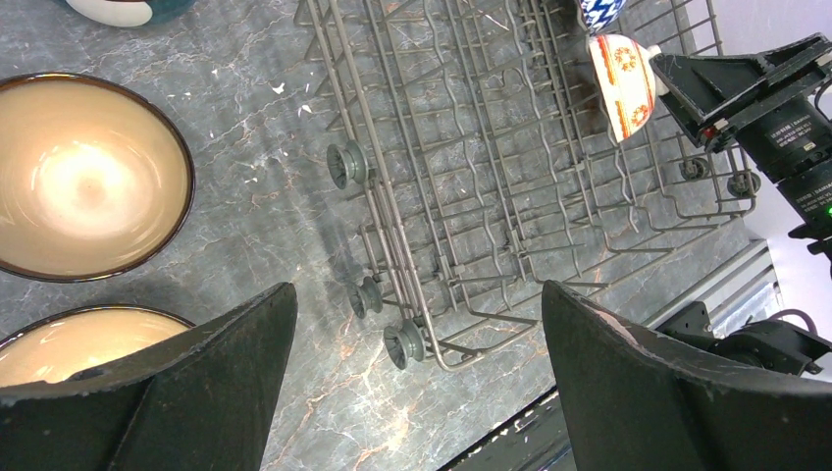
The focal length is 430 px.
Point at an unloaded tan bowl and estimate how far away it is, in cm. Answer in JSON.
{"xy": [96, 166], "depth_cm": 26.5}
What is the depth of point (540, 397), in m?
0.434
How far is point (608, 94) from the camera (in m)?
0.400
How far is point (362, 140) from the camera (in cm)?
36.2
